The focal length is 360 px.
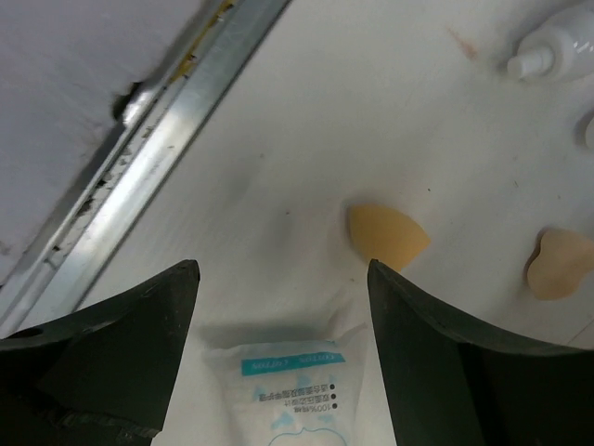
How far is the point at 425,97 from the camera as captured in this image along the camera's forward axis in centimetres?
23.7

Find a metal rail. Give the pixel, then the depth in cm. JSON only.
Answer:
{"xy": [159, 139], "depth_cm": 20.1}

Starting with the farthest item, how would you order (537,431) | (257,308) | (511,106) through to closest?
1. (511,106)
2. (257,308)
3. (537,431)

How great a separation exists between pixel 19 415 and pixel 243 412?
163 millimetres

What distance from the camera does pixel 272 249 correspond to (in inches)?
8.99

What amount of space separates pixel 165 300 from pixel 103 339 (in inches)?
1.41

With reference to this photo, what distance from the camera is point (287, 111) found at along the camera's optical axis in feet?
0.706

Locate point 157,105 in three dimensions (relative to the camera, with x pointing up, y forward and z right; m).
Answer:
(0.068, 0.199, -0.077)

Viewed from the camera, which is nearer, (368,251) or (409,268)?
(368,251)

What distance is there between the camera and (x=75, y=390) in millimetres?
69

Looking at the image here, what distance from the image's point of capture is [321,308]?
24.5 cm

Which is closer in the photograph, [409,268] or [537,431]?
[537,431]

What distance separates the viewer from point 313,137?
0.222 metres

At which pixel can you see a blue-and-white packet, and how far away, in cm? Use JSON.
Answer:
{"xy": [297, 391], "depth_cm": 20.6}

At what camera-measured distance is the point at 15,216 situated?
0.609 feet

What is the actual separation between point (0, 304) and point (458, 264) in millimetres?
291

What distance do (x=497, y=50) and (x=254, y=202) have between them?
0.195 meters

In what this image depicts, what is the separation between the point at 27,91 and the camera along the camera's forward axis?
6.98 inches

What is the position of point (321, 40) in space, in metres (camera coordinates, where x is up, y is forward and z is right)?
(0.111, 0.213, 0.014)
